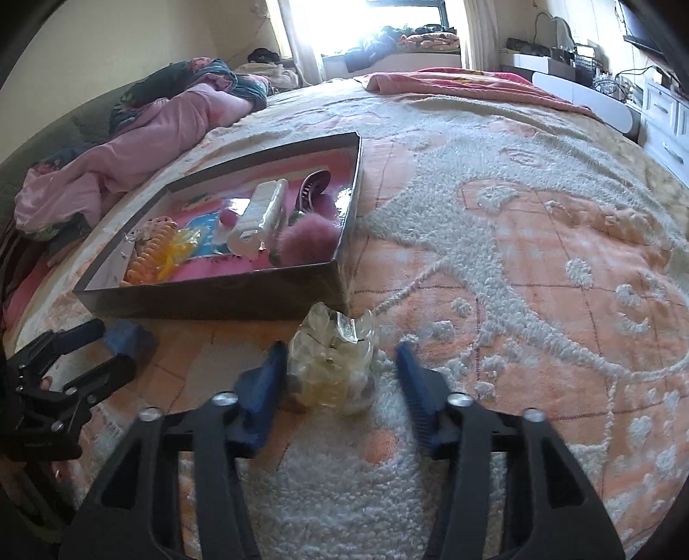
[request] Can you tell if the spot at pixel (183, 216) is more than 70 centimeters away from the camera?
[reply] No
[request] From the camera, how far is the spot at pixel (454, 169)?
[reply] It's roughly 23.9 centimeters from the lens.
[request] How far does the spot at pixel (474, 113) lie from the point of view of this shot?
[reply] 38.5 centimeters from the camera.
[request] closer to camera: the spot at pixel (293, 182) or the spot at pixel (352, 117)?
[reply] It looks like the spot at pixel (293, 182) is nearer.
